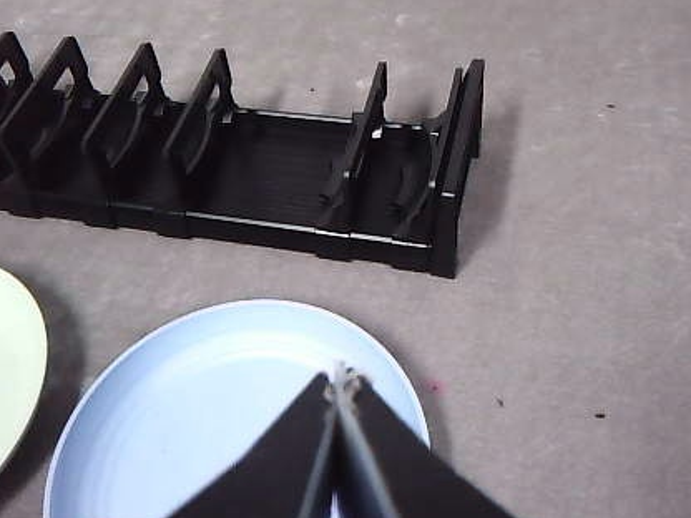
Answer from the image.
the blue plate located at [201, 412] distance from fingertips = 319mm.
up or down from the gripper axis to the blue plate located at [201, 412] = Down.
